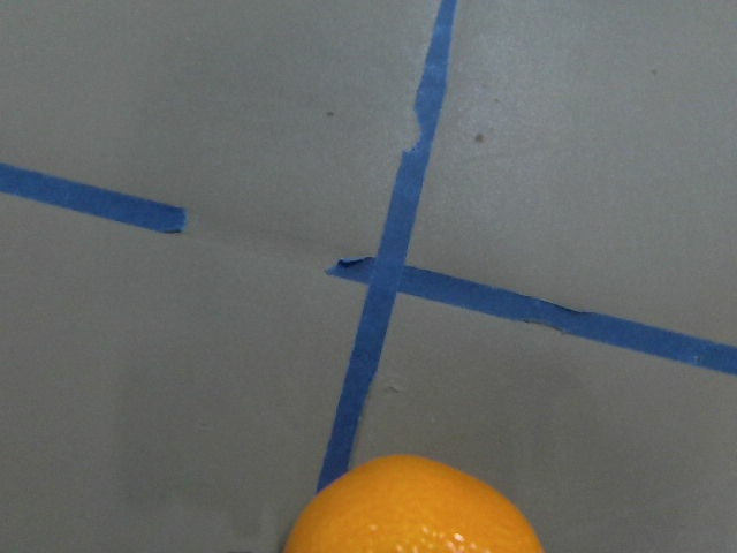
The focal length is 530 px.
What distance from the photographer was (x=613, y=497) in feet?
0.576

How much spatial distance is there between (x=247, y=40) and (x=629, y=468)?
0.652 feet

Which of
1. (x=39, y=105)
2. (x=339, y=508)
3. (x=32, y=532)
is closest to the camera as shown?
(x=339, y=508)

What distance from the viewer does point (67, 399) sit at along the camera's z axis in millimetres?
171

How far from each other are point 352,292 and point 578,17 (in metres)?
0.135

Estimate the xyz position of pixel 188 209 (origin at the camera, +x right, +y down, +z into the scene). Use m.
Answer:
(-0.062, -0.022, 0.182)

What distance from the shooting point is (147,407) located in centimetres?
17.2

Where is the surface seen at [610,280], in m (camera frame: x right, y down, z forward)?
(0.084, 0.002, 0.186)

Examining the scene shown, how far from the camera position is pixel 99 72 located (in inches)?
7.40

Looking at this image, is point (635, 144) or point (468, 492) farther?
point (635, 144)

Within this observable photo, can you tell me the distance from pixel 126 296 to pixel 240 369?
45 millimetres

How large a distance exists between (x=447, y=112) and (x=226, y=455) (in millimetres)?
140

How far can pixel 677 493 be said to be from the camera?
177mm

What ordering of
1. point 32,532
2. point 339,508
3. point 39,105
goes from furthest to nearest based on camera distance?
point 39,105
point 32,532
point 339,508

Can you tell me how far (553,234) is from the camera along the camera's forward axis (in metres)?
0.188

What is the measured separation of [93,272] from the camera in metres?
0.177

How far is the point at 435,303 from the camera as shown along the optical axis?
7.16 inches

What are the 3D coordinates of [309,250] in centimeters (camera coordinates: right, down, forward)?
(-2.1, -0.8, 18.2)

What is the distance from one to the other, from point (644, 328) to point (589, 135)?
0.236ft

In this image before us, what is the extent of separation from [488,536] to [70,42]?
20.8cm

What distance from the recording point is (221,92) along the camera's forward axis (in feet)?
0.620

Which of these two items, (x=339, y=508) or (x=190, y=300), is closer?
(x=339, y=508)
